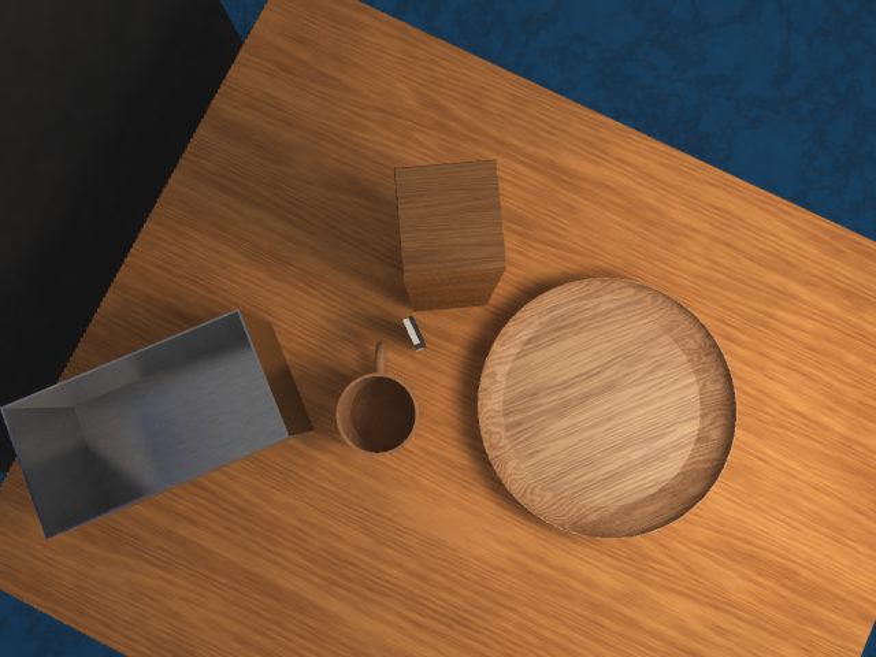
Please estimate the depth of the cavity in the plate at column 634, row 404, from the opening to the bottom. 26 mm.
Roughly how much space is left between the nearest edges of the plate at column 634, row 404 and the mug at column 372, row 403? 63 mm.
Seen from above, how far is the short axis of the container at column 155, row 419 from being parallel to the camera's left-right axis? 67°.
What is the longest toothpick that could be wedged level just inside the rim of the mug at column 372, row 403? 76 mm.
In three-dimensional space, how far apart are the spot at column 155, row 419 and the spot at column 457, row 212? 434 mm.
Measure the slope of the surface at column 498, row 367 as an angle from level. 29°.
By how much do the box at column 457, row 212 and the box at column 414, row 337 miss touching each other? 14 mm.
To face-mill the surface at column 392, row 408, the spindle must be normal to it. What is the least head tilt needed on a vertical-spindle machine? 0°.
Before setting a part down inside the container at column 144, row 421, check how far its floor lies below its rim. 119 mm.
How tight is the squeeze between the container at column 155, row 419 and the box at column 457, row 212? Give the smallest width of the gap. 153 mm.
